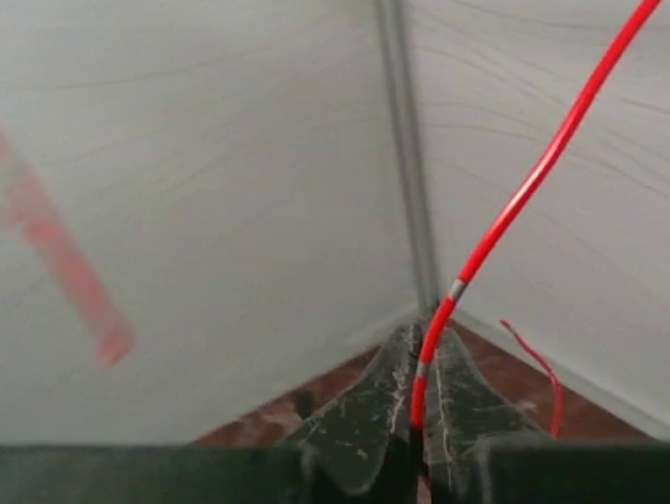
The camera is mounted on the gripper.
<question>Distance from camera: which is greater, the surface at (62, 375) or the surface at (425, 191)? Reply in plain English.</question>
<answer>The surface at (425, 191) lies farther out.</answer>
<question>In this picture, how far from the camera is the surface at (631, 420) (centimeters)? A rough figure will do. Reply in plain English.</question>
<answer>Estimated at 68 cm.</answer>
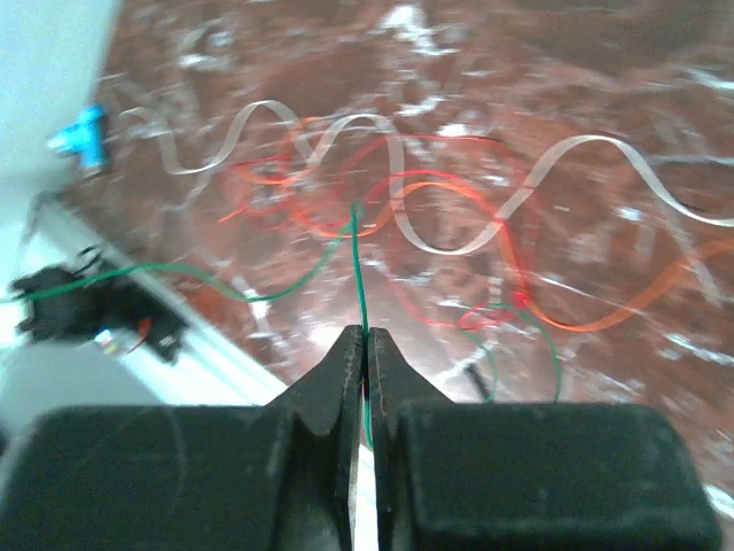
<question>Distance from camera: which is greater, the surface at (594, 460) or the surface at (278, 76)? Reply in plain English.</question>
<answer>The surface at (278, 76) lies farther out.</answer>
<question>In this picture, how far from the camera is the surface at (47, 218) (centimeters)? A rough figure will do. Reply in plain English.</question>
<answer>Estimated at 75 cm.</answer>
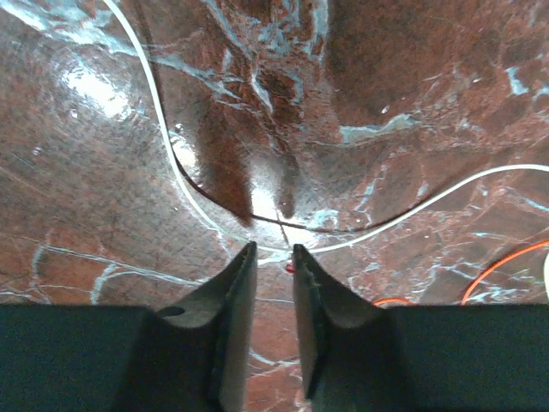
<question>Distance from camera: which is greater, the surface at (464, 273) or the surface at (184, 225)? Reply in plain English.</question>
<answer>The surface at (464, 273) lies farther out.</answer>
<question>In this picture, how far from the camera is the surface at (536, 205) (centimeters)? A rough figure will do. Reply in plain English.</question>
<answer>Estimated at 17 cm.</answer>
